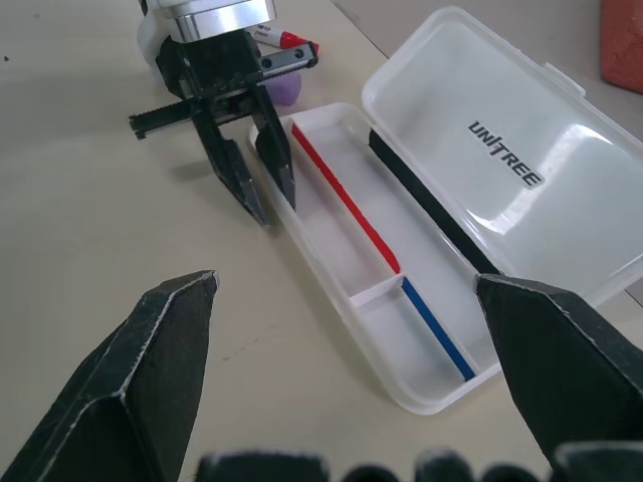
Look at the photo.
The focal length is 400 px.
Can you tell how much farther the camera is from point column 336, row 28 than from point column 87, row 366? Roughly 310mm.
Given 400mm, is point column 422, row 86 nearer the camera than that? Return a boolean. True
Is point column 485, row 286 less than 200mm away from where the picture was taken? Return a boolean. True
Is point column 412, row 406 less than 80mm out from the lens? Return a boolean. False
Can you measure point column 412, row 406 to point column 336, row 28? Roughly 334mm.
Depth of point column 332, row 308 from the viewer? Roughly 210mm.
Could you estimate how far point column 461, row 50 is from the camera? Roughly 253mm.
